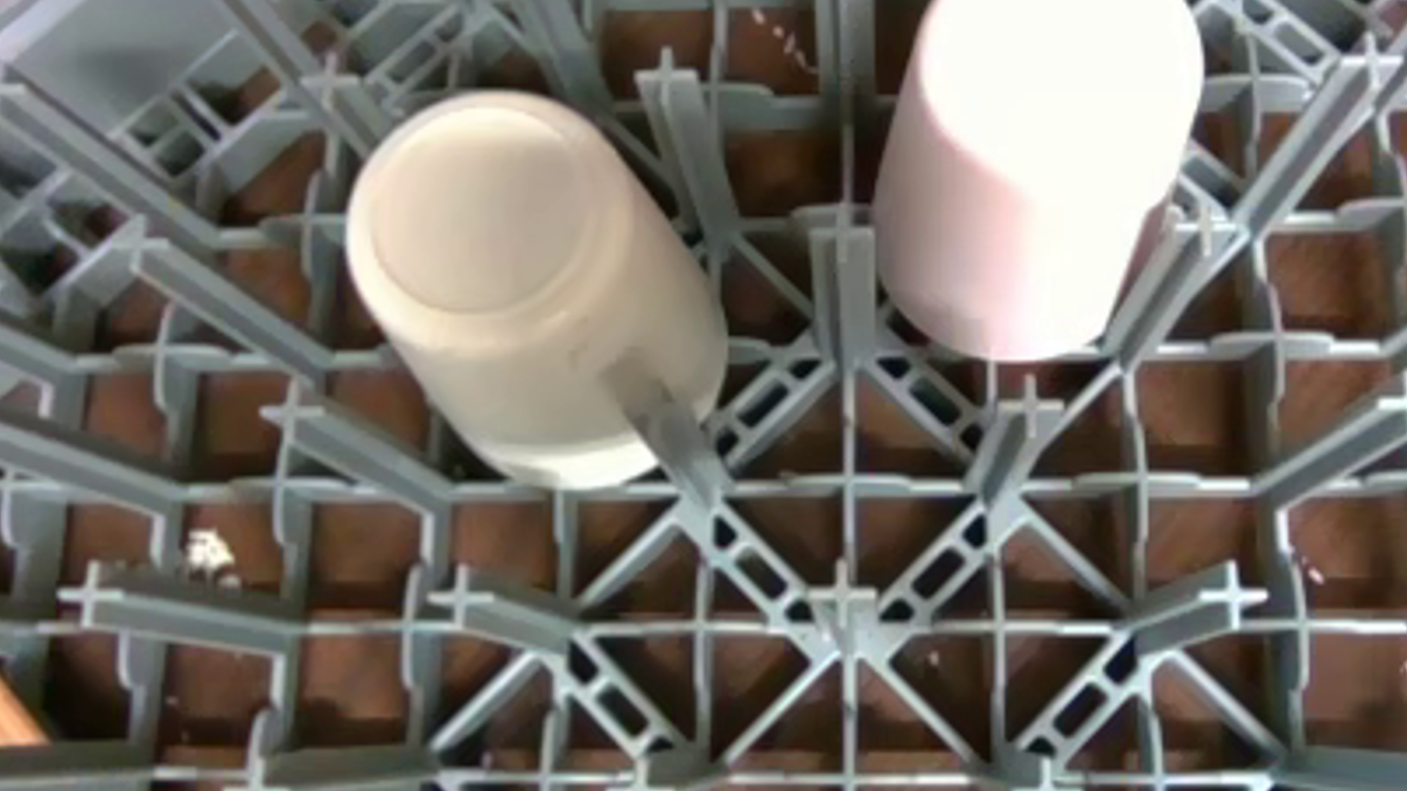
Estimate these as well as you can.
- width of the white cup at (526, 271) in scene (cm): 6.0
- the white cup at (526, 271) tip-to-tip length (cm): 9.5
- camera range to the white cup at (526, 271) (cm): 21.9
